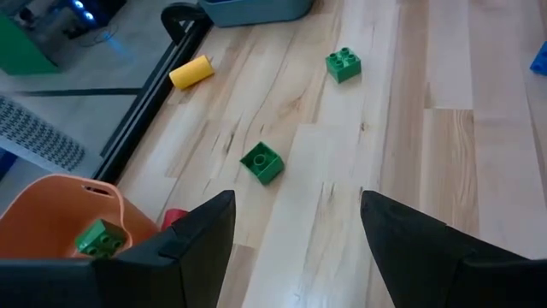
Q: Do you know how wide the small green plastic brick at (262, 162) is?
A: 39 mm
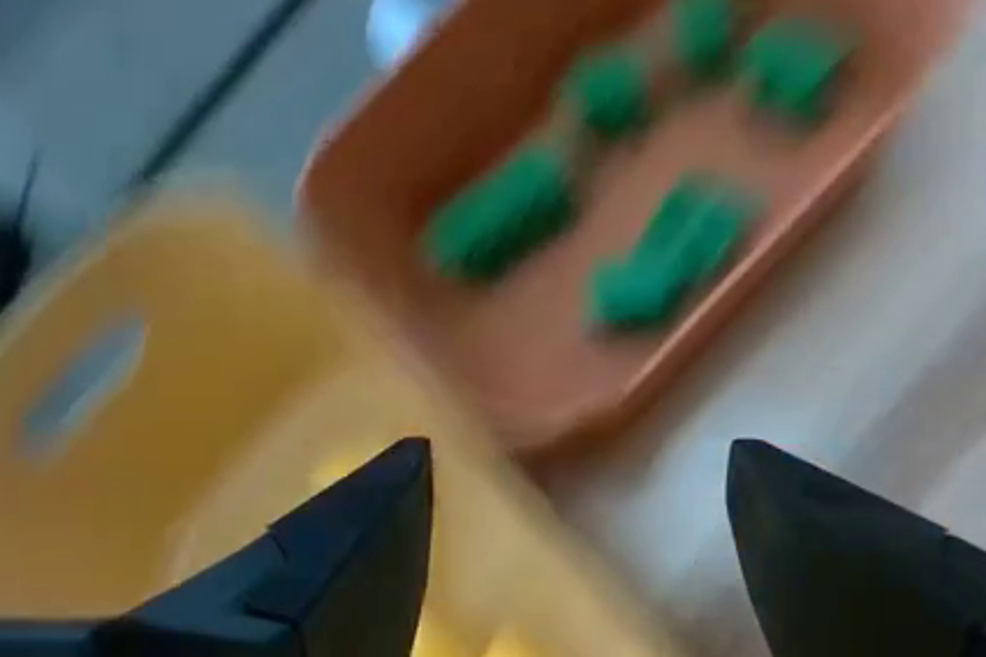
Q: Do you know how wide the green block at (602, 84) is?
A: 34 mm
